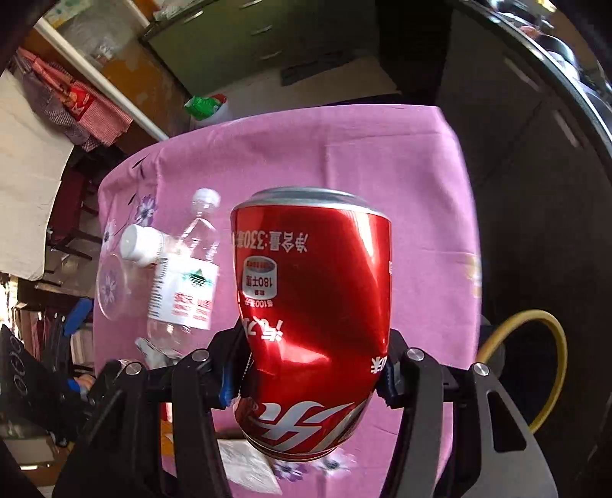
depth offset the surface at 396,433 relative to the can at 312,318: 3 inches
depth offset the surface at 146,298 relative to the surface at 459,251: 3 inches
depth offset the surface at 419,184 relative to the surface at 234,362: 5 inches
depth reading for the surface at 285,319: 3 inches
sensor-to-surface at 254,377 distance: 3 inches
